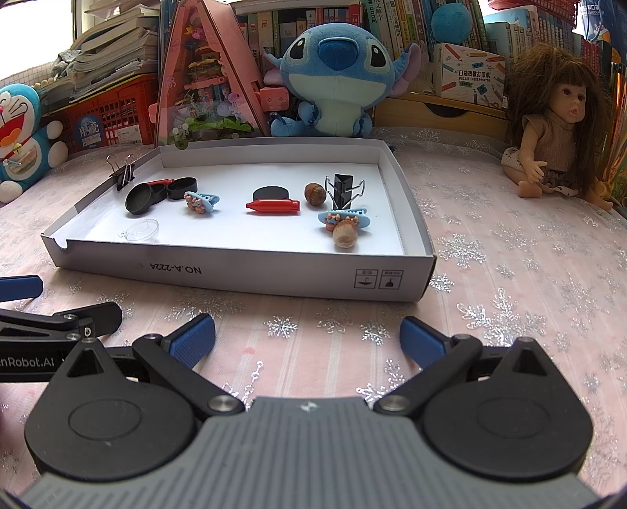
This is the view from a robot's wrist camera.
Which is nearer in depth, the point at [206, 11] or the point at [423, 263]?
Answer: point at [423, 263]
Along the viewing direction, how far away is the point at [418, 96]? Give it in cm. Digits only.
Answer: 39.2
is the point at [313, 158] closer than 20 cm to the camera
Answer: no
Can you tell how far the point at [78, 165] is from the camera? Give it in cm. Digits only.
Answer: 42.4
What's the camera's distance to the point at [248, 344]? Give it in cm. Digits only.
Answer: 14.6
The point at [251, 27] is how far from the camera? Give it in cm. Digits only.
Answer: 38.2
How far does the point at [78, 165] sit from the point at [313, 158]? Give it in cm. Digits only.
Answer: 46.9
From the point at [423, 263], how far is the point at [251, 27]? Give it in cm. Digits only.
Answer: 47.5
